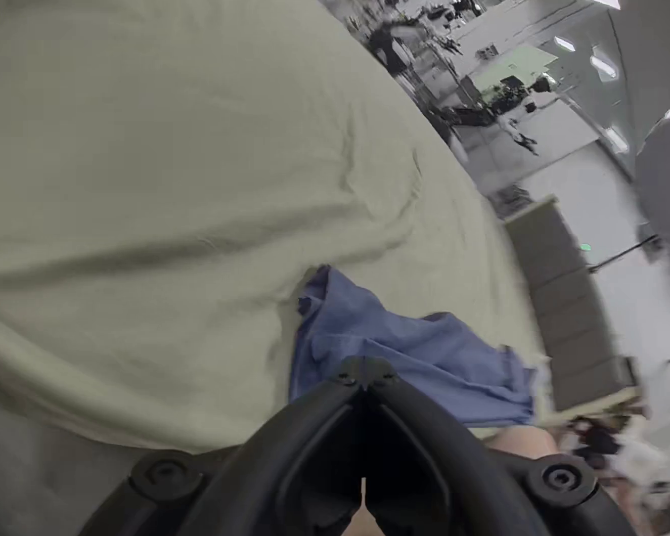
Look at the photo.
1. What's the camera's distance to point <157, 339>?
12.3 cm
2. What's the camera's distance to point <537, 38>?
358.4 cm
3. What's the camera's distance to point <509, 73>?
290.5 cm
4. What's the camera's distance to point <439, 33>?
275.0 cm
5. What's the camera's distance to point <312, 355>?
18.4 cm
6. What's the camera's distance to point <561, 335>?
102.2 cm
